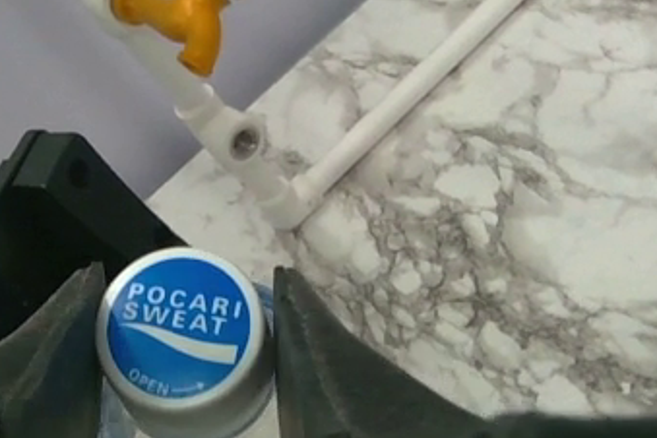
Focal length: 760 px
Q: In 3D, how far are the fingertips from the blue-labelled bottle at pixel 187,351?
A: About 2.8 cm
